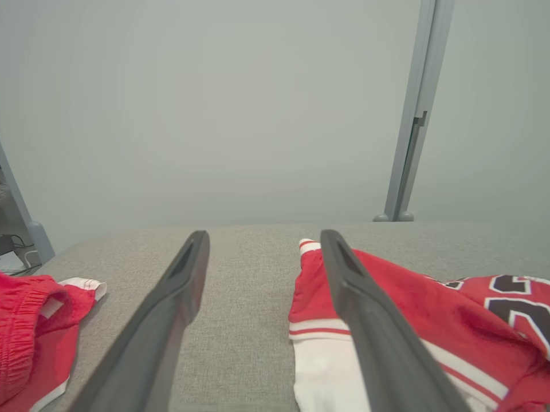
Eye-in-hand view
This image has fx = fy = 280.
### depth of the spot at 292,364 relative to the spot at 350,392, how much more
Approx. 0.040m

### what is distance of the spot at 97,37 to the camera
Approx. 0.574m

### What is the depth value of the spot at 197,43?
Approx. 0.589m

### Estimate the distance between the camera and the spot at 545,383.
Approx. 0.168m

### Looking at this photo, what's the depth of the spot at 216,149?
Approx. 0.681m

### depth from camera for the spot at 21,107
Approx. 0.621m

